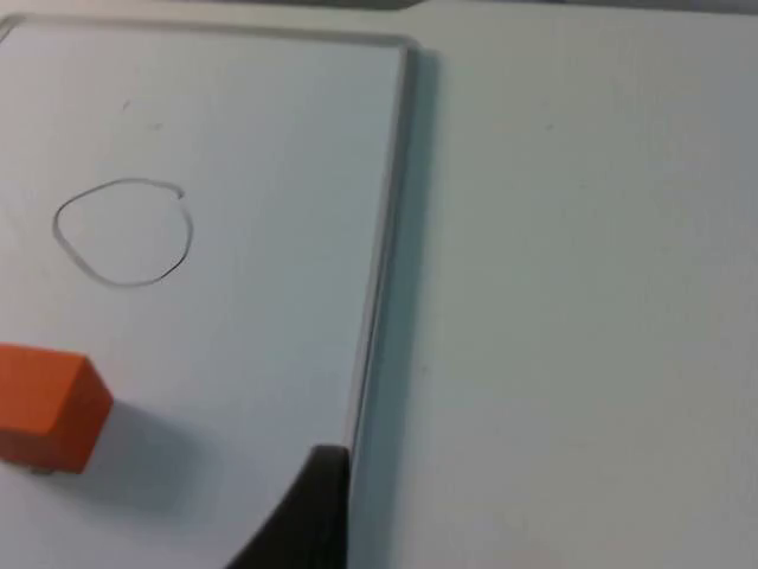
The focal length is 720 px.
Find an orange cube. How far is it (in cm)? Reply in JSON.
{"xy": [56, 402], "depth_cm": 36.4}
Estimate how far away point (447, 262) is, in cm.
49.1
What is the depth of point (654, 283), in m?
0.478
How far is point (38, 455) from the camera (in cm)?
38.2
